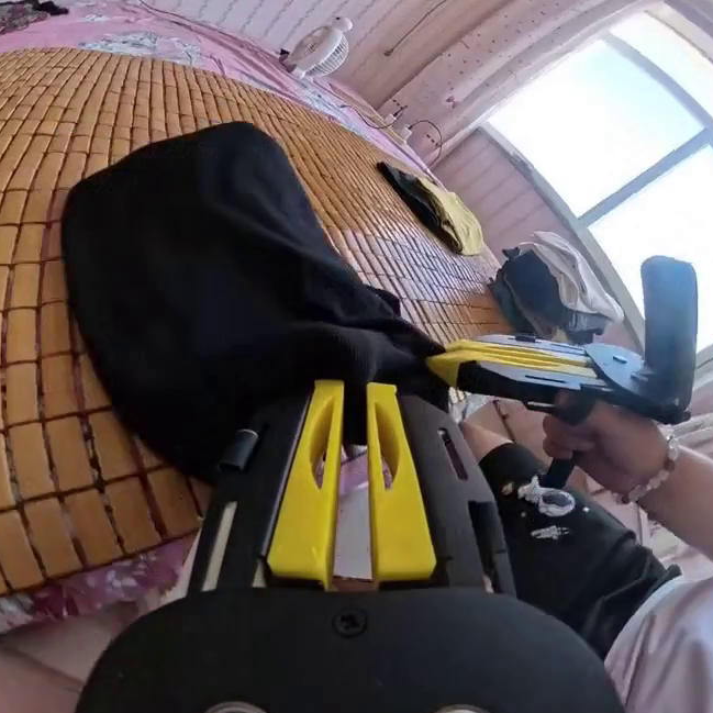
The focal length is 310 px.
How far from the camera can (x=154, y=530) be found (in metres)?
0.152

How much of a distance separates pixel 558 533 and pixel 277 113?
1022 mm

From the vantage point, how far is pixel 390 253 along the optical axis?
0.575 m

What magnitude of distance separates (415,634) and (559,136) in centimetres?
288.5

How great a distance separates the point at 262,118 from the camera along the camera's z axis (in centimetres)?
58.3

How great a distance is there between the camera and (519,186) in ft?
6.029

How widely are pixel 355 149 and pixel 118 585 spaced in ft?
3.600

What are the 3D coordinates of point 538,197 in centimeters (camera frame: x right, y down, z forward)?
(124.8, -112.5, 176.8)

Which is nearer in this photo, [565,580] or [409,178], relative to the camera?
[565,580]

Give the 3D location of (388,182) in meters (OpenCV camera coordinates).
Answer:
(0.096, -0.537, 0.874)

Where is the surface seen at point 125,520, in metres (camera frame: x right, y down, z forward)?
(-0.145, 0.098, 0.143)

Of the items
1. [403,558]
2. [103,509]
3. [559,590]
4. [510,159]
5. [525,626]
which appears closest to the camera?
[525,626]

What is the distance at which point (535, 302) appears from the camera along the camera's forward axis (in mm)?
847

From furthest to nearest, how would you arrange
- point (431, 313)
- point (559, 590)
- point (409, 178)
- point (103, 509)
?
1. point (409, 178)
2. point (431, 313)
3. point (559, 590)
4. point (103, 509)

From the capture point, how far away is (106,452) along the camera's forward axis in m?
0.154

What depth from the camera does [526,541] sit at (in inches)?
11.82

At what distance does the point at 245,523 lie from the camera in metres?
0.065

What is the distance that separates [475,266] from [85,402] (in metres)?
1.074

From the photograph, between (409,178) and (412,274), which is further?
(409,178)

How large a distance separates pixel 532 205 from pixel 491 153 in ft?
1.724

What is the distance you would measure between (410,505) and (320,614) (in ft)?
0.117

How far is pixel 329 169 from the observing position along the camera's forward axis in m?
0.623

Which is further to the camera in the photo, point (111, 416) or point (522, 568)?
point (522, 568)
